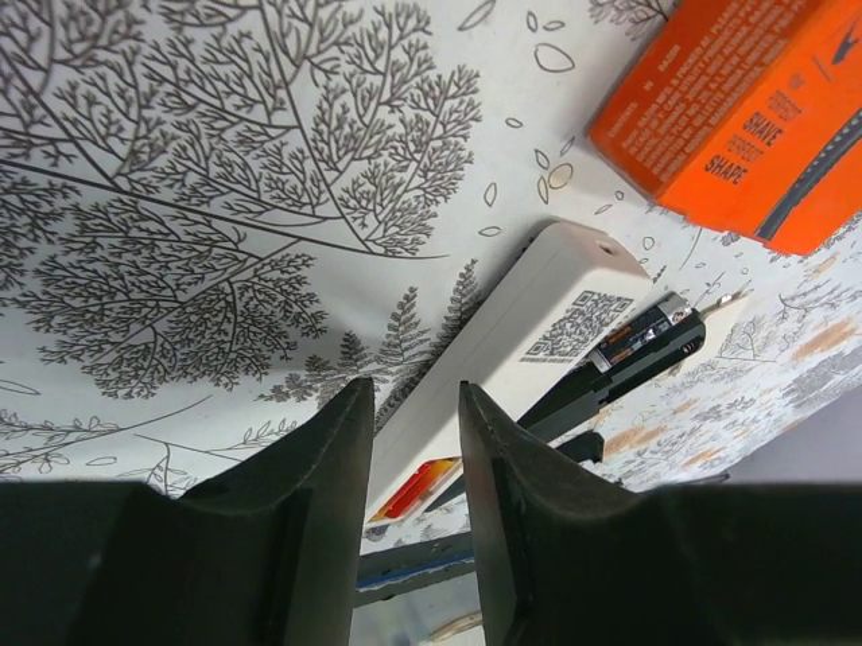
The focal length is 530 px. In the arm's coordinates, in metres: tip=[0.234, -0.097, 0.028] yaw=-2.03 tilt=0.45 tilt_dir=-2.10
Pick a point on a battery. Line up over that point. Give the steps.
Battery: at (624, 342)
Where the gripper would land: (393, 351)
Offset right in the picture ~ 0.096 m
Offset up in the picture ~ -0.042 m
Picture right, in the arm's axes = (cos(yaw), sin(yaw)) = (cos(-2.03), sin(-2.03)) = (-0.443, -0.896)
Picture up, in the arm's axes = (-sin(yaw), cos(yaw)) = (0.896, -0.443)
Move = offset right * picture right + offset up * picture up = 0.096 * (-0.443, -0.896) + (-0.042) * (0.896, -0.443) = (-0.080, -0.067) m
Goal = tip + move = (0.234, -0.097) + (-0.080, -0.067) = (0.154, -0.164) m
Distance to move = sqrt((-0.080)**2 + (-0.067)**2) = 0.104 m
Lined up already (within 0.02 m)? 0.104 >= 0.02, so no
